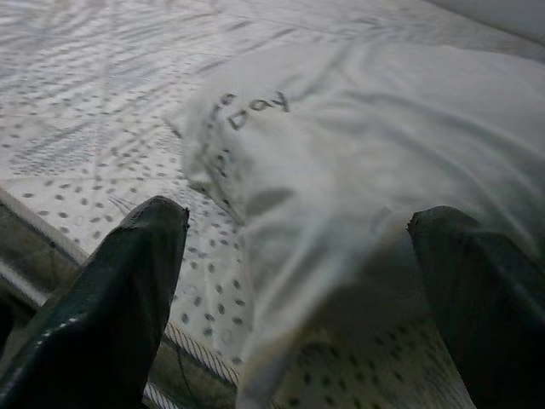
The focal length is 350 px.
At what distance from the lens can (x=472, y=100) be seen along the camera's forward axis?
0.958ft

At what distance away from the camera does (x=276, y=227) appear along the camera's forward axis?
227 mm

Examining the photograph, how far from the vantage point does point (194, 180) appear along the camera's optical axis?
0.382m

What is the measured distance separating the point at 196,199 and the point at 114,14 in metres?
0.463

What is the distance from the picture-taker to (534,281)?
6.3 centimetres

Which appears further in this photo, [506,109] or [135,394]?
[506,109]

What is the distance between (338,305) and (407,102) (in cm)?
17.5

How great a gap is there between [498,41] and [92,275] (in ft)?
3.801

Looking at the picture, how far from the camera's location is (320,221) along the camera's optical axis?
0.204m

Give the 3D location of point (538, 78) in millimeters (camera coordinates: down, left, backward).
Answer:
(-125, -274, -353)

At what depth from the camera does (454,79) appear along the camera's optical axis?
31.3 centimetres

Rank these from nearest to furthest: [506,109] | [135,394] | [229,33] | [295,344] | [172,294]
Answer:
[135,394]
[172,294]
[295,344]
[506,109]
[229,33]

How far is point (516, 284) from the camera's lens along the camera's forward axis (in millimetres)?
63

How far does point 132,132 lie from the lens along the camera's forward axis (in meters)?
0.414

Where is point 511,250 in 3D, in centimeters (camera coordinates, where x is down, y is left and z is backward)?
(1.0, -4.9, -7.1)

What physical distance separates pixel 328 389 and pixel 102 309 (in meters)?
0.258

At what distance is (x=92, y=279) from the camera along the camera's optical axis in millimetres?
61

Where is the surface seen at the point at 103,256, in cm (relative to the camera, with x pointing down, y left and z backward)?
(1.0, 3.2, -6.6)

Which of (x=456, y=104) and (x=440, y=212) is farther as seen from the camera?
(x=456, y=104)

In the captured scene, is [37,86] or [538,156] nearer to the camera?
[538,156]

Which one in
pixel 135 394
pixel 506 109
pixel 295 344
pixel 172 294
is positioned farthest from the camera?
pixel 506 109

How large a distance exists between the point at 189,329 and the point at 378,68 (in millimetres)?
276

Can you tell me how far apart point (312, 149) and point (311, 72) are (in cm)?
10.5
